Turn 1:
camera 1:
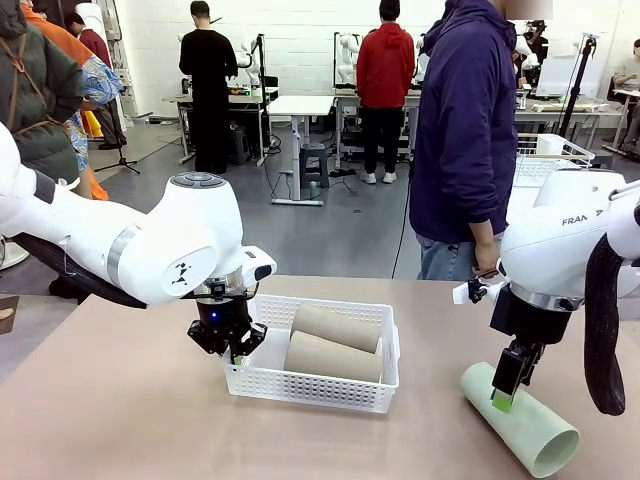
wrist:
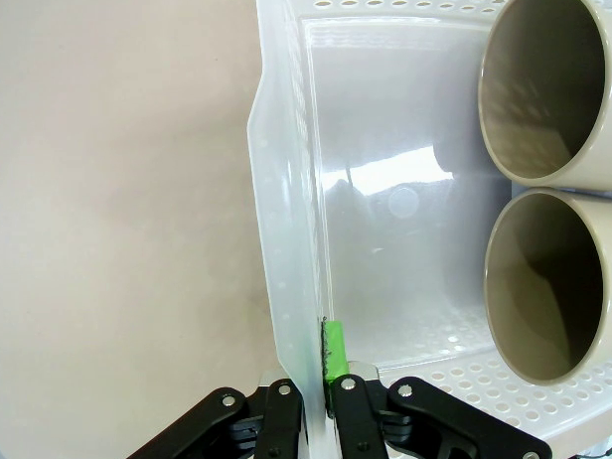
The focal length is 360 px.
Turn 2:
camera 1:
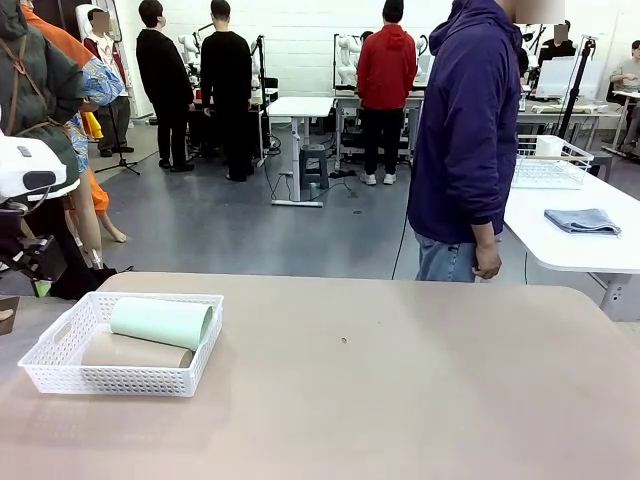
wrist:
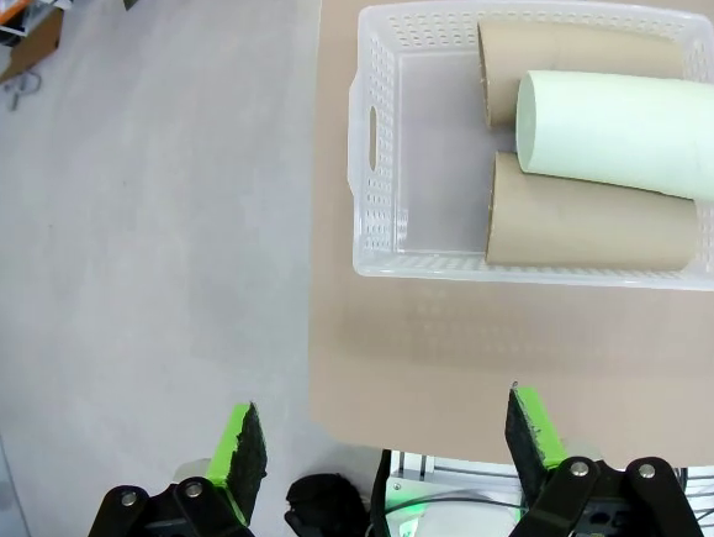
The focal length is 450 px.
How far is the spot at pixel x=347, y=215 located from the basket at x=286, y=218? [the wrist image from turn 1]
about 3.3 in
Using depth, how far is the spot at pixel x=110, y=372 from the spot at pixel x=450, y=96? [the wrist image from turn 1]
about 10.5 in
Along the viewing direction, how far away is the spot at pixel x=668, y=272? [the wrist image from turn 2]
about 10.9 in
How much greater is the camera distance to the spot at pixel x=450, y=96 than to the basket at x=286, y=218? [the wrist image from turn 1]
about 2.5 in
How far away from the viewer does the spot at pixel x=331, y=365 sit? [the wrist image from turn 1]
about 4.6 in
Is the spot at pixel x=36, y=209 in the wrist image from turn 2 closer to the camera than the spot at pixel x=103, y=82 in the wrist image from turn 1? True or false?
false
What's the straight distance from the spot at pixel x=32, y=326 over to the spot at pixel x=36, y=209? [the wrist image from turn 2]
about 23.9 in
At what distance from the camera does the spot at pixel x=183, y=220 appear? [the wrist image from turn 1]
about 7.1 in
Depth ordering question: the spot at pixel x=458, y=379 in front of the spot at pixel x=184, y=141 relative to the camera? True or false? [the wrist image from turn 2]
true
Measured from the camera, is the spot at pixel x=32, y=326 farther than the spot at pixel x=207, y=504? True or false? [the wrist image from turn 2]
true
